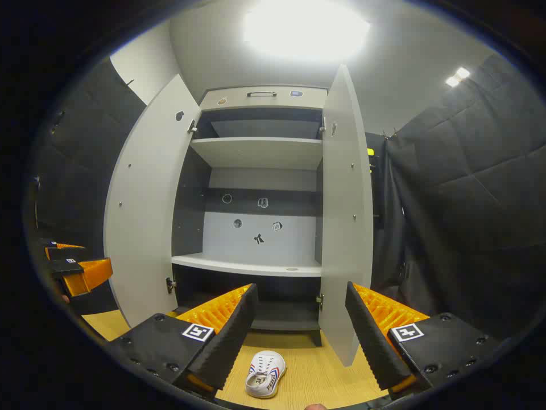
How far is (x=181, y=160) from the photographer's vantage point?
543 millimetres

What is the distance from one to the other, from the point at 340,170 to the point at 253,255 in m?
0.550

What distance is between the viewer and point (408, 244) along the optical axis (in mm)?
871

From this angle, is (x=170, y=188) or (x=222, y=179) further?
(x=222, y=179)

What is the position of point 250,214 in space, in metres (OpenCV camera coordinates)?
(-0.096, 0.047, 0.767)

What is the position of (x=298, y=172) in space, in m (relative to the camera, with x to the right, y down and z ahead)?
(0.113, -0.164, 0.797)

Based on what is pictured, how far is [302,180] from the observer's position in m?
0.789

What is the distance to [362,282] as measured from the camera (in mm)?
198

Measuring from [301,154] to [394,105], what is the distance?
127.9 centimetres

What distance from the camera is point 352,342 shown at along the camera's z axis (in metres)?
0.179

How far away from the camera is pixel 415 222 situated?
31.94 inches

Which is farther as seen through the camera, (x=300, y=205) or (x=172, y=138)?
(x=300, y=205)

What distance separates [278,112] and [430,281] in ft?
3.972

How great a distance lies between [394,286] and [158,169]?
1.349 meters

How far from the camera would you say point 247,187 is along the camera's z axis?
791 mm

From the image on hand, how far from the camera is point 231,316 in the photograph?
0.091 metres

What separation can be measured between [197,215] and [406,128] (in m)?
1.357

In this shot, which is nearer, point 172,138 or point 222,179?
point 172,138

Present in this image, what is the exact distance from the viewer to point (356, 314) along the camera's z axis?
9.3 cm

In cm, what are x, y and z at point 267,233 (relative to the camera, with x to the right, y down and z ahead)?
(-2.7, 13.3, 75.0)

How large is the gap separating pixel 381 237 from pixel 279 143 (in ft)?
2.930
